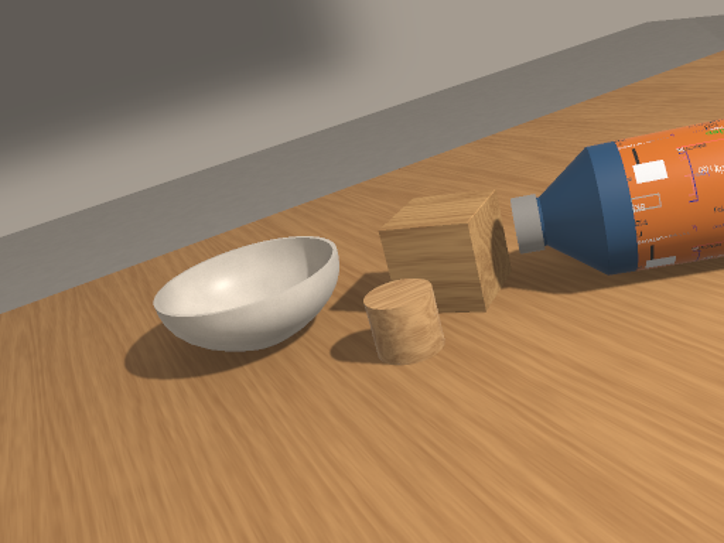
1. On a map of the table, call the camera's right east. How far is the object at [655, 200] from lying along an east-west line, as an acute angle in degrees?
~9°
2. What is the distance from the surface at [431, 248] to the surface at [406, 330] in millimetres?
~56 millimeters
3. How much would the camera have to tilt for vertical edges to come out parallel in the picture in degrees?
~20°
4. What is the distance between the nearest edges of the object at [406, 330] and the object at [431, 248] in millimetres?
~20 millimeters
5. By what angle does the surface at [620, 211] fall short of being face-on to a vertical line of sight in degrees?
~74°
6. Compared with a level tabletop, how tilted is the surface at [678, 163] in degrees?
~44°
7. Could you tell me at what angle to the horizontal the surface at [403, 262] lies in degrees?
~90°
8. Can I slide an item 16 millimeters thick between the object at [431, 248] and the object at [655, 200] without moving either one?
No
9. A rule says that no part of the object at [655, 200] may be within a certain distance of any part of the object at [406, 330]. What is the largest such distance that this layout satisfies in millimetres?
~55 millimeters
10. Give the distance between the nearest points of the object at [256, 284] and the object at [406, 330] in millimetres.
~32 millimeters
